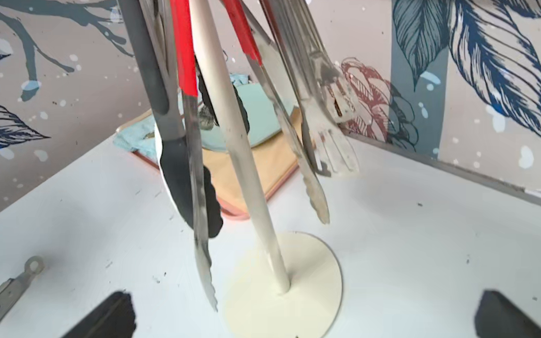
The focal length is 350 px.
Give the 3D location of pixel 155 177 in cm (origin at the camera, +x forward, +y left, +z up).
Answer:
(63.3, 19.4, -0.8)

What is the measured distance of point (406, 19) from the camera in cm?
45.1

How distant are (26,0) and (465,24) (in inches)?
28.94

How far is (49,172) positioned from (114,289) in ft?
1.30

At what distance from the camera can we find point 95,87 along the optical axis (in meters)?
0.77

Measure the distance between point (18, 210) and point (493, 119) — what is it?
778 mm

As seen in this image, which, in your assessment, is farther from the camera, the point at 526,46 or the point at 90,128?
the point at 90,128

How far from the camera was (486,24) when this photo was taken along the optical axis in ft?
1.27

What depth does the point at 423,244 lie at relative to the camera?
0.43m

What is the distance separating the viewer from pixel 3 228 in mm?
638

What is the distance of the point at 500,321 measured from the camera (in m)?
0.08

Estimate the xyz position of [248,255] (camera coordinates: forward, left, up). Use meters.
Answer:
(0.476, 0.025, -0.100)

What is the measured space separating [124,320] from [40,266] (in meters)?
0.54

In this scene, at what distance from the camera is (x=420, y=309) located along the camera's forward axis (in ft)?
1.25

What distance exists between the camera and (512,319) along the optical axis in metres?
0.08

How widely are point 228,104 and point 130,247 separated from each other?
349mm

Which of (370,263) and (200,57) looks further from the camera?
(370,263)

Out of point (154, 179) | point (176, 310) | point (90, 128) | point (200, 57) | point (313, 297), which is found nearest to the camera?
point (200, 57)

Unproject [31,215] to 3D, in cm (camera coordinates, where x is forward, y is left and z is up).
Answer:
(64.4, 39.7, -6.6)

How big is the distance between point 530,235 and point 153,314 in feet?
1.49

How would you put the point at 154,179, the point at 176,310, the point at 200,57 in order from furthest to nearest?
the point at 154,179 > the point at 176,310 > the point at 200,57

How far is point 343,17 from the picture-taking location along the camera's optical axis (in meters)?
0.52

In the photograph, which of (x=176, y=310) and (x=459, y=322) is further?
(x=176, y=310)
